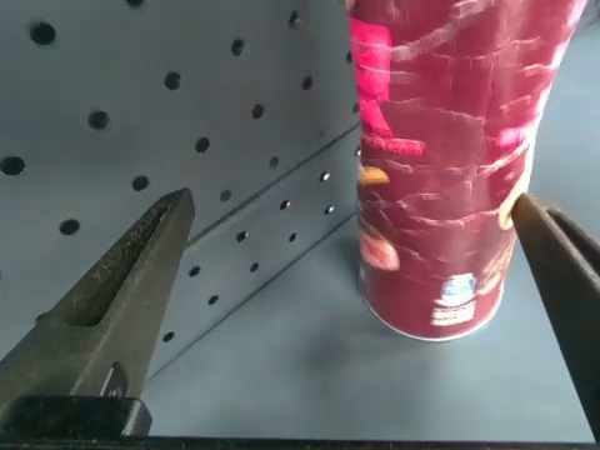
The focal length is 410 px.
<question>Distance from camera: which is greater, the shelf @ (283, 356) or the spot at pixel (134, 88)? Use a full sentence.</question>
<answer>Depth comparison of the shelf @ (283, 356) and the spot at pixel (134, 88): the farther is the shelf @ (283, 356).</answer>
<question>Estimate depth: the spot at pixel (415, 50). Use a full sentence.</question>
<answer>The camera is separated from the spot at pixel (415, 50) by 4.1 inches.</answer>
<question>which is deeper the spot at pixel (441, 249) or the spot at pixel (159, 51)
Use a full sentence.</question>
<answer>Comparing how far the spot at pixel (441, 249) and the spot at pixel (159, 51) are from the camera, the farther is the spot at pixel (441, 249).</answer>
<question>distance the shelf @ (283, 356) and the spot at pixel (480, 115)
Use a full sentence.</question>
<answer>Measured point to point, the shelf @ (283, 356) and the spot at pixel (480, 115) are 5.1 inches apart.</answer>
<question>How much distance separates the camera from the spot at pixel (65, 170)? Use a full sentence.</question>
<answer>The photo places the spot at pixel (65, 170) at a depth of 4.6 inches.</answer>
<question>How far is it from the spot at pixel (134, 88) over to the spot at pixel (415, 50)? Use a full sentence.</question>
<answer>The vector from the spot at pixel (134, 88) to the spot at pixel (415, 50) has a length of 3.1 inches.</answer>
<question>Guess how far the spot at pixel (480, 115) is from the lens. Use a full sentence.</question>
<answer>As far as I can tell, the spot at pixel (480, 115) is 4.4 inches from the camera.</answer>
